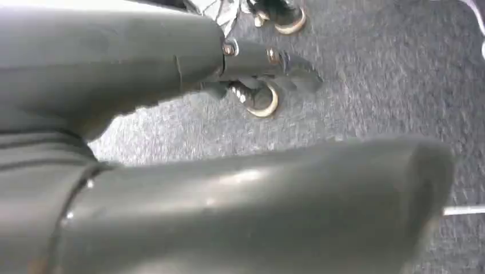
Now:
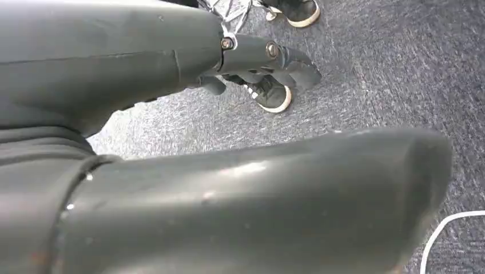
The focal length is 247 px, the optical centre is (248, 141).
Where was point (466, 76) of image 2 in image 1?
[440, 83]
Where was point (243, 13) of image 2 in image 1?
[232, 19]
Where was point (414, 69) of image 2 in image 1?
[393, 76]
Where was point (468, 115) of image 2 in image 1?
[440, 120]
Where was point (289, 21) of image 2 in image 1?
[277, 28]
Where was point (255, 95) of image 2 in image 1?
[244, 99]
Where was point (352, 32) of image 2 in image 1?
[336, 40]
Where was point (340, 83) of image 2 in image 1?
[325, 88]
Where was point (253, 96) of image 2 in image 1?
[241, 100]
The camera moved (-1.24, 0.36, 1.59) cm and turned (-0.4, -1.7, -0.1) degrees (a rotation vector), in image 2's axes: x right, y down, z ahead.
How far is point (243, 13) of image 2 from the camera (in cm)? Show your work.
Same point in image 1: (232, 19)
Lens distortion: small
Corrected for the turn = (232, 19) rotated by (0.4, 1.7, 0.1) degrees = (240, 17)
Shift in y = 17 - 13 = 4 px, too small to triangulate
Depth by eye ≈ 79.0 cm
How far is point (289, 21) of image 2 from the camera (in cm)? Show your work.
Same point in image 1: (277, 28)
Lens distortion: small
Corrected for the turn = (277, 28) rotated by (0.4, 1.7, 0.1) degrees = (285, 26)
Shift in y = 26 - 21 = 5 px, too small to triangulate
Depth by eye ≈ 68.1 cm
